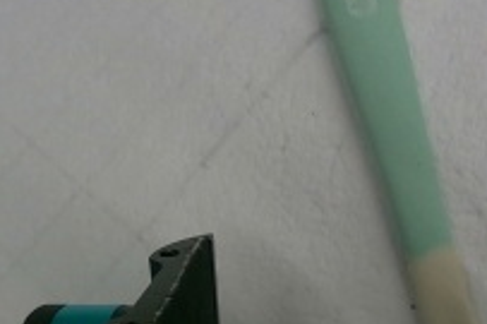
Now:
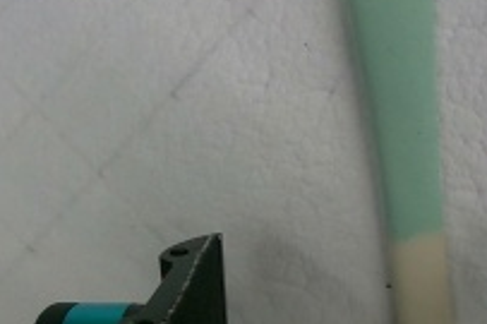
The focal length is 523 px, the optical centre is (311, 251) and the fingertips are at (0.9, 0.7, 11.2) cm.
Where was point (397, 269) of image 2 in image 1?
[418, 288]
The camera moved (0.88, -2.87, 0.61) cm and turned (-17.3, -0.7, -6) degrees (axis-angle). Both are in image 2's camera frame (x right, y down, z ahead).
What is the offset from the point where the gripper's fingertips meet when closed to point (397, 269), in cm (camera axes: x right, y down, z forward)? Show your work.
Same point in image 1: (418, 288)
Lens distortion: small
Corrected for the turn = (418, 288) rotated by (17.3, 0.7, 6) degrees = (431, 140)
Shift in y = 140 − 269 = -129 px
Pixels from centre = 140 − 251 = -111 px
Depth = (focal length × move down − pixels from centre × move ahead) / shift = (523 × (-2.87) − (-111) × 0.61) / (-129) = (-1501.01 − (-67.71)) / (-129) = -1433.3 / (-129) = 11.1 cm
Right of the camera = (x − centre x) × depth / focal length = (397 − 311) × 11.1 / 523 = 1.8 cm
Down from the camera = (y − centre y) × depth / focal length = (269 − 251) × 11.1 / 523 = 0.4 cm
Offset = (right, down, depth) − fingertips = (1.8, 0.4, 11.1) − (0.9, 0.7, 11.2) = (0.9, -0.3, -0.1) cm
If I closed now, would that point be between the fingertips? yes
